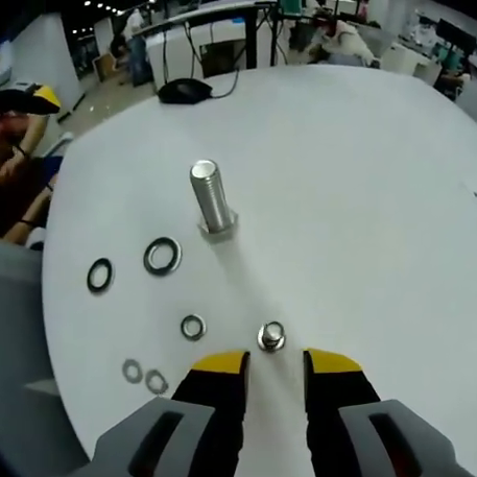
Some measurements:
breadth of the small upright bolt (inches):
0.7
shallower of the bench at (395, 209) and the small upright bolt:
small upright bolt
